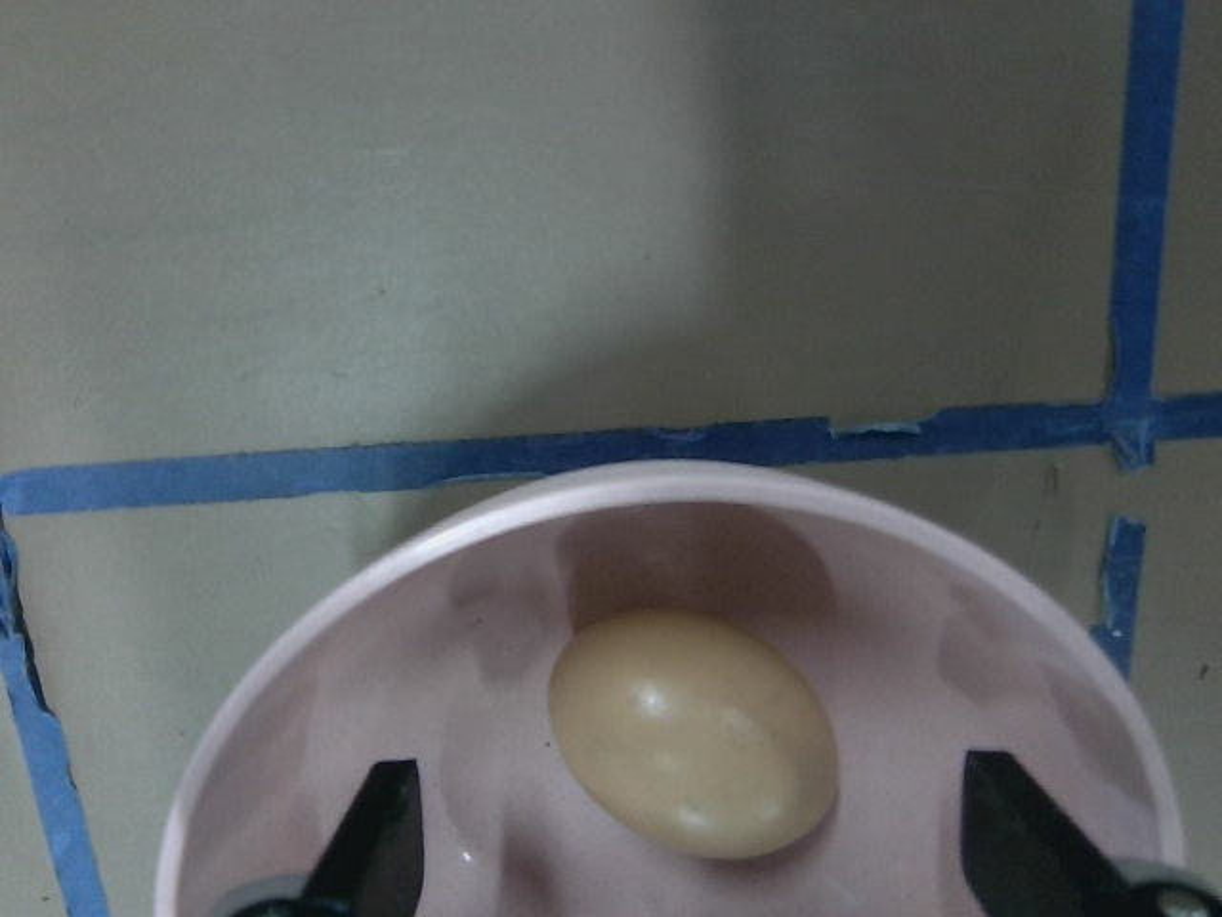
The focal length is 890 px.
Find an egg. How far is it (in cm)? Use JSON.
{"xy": [692, 732], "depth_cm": 15.8}
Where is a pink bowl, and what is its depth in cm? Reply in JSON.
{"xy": [898, 595], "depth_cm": 17.0}
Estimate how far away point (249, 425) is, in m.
0.18
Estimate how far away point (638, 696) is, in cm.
15.8
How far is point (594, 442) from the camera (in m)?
0.18
